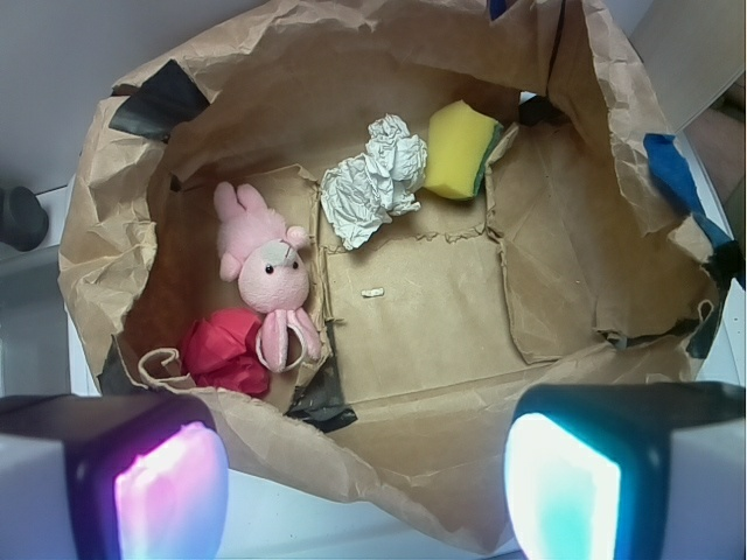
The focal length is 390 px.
Does the sponge have a width smaller than 60 millimetres? -> Yes
To get to the pink plush bunny, must the sponge move right or left in the picture? -> left
right or left: where does the pink plush bunny have to go to get to the brown paper bag at pixel (511,286)? -> right
in the photo, does the pink plush bunny have to go down or up to get to the sponge? -> up
Does the brown paper bag at pixel (511,286) need to move down or up in the image so that it reaches the sponge? -> up
